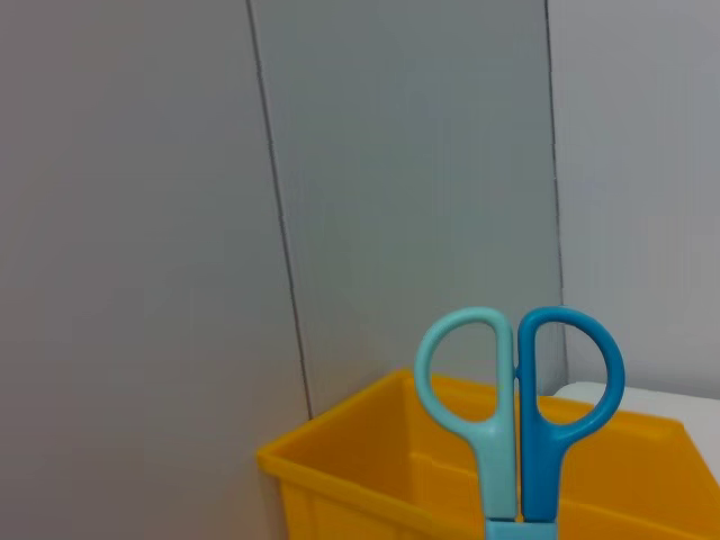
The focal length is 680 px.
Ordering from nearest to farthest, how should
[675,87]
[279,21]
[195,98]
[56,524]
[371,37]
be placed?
[56,524] → [195,98] → [279,21] → [371,37] → [675,87]

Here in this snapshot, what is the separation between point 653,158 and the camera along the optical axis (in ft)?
2.16

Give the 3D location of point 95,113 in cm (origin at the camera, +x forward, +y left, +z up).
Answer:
(30.6, 11.4, 7.1)

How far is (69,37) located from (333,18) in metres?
0.18

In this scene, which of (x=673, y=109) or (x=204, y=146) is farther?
(x=673, y=109)

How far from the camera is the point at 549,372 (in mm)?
727

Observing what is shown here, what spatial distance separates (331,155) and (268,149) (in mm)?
55

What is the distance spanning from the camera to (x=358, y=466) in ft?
1.44

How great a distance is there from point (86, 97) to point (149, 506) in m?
0.19

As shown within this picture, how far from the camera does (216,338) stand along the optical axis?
14.29 inches

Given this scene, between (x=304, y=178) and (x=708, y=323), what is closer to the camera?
(x=304, y=178)

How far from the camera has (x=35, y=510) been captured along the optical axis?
289mm

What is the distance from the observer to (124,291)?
0.32 m

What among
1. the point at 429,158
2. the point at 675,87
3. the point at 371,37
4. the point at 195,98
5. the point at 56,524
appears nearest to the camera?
the point at 56,524

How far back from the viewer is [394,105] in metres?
0.49

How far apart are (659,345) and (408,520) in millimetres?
475

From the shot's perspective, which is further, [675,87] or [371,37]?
[675,87]

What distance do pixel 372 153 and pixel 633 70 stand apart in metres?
0.33

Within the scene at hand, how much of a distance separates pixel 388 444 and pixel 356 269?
0.12m

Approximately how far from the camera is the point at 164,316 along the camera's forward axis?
33.7 cm

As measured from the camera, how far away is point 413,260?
51.1 cm

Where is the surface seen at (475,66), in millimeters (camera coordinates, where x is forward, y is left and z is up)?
(576, -103, 172)

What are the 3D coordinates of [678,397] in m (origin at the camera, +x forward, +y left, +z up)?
(0.664, -0.313, -0.120)
